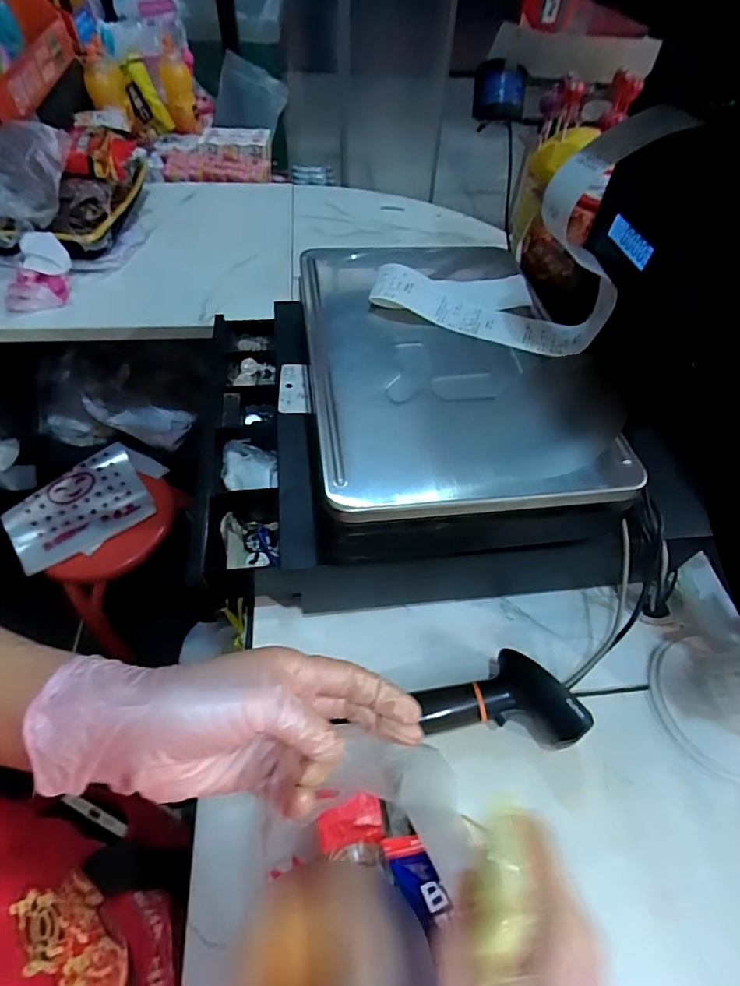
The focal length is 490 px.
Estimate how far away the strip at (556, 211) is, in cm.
45.6
